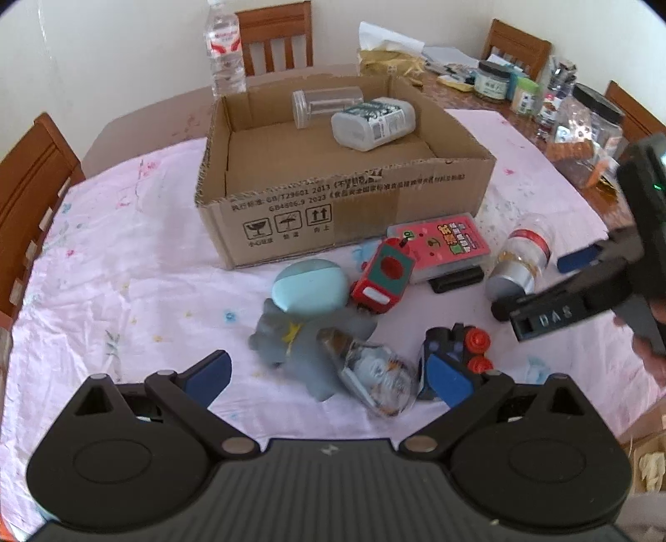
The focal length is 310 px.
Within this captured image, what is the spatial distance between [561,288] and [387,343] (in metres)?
0.130

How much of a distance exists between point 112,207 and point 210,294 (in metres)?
0.224

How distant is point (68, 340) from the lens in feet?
0.706

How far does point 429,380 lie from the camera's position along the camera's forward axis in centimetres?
13.1

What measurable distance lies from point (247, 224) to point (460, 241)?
0.583 feet

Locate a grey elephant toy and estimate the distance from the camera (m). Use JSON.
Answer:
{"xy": [291, 342], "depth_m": 0.187}

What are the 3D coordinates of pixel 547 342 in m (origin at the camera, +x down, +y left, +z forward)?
(0.053, -0.185, 0.212)

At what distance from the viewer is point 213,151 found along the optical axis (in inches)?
10.46

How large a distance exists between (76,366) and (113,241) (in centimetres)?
14.9

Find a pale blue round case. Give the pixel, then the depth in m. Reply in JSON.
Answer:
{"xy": [309, 284], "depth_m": 0.228}

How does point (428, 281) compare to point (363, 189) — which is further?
point (428, 281)

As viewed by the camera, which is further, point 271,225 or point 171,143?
point 171,143

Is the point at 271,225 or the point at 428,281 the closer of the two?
the point at 271,225

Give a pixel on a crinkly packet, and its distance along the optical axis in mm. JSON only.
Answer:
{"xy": [374, 375], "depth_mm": 170}

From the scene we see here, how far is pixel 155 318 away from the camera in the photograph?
0.233 m

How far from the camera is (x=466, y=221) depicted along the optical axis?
10.41 inches

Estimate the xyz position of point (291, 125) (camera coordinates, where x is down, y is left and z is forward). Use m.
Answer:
(-0.213, 0.053, 0.388)

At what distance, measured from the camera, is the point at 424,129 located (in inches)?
13.25

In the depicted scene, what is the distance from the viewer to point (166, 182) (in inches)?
13.41

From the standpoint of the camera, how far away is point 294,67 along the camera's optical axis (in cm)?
105.7

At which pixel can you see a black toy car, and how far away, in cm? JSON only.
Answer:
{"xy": [457, 342], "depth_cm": 19.2}
